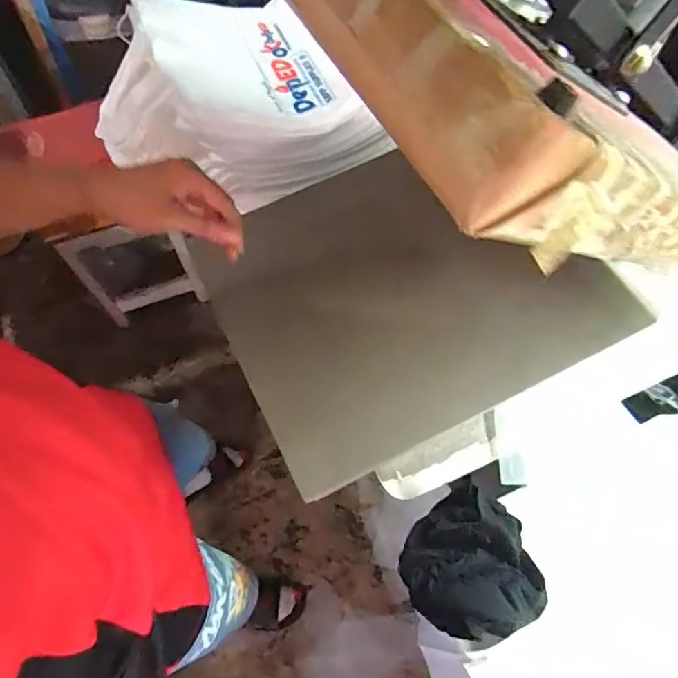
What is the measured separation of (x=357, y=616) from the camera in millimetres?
1218

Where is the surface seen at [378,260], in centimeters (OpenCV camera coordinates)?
(4.9, -9.7, 62.4)

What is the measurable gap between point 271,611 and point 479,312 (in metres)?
1.021

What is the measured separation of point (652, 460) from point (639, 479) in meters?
0.031

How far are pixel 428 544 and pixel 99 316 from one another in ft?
4.490

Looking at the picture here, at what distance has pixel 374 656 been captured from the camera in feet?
3.798

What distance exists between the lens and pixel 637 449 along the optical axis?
66.1 centimetres

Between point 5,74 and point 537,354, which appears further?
point 5,74

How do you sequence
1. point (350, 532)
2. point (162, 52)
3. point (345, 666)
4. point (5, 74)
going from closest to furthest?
1. point (162, 52)
2. point (345, 666)
3. point (350, 532)
4. point (5, 74)

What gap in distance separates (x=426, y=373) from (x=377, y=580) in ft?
2.930

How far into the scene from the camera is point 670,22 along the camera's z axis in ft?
1.350

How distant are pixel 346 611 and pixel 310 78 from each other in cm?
119.1

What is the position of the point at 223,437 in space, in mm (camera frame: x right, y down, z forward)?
(-334, 285, 1393)

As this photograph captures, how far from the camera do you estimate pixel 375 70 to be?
215mm

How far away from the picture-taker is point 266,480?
136.4 centimetres

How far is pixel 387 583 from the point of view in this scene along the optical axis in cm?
123.9

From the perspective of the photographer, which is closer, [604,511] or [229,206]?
[229,206]

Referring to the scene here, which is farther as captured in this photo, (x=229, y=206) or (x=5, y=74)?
(x=5, y=74)

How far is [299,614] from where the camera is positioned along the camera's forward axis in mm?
1205

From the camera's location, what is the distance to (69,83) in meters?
1.625

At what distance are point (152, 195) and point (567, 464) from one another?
0.595 m

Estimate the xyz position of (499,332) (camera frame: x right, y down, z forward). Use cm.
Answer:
(18.4, -0.6, 57.4)

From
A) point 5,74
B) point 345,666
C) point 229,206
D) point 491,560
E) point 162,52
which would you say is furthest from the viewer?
point 5,74
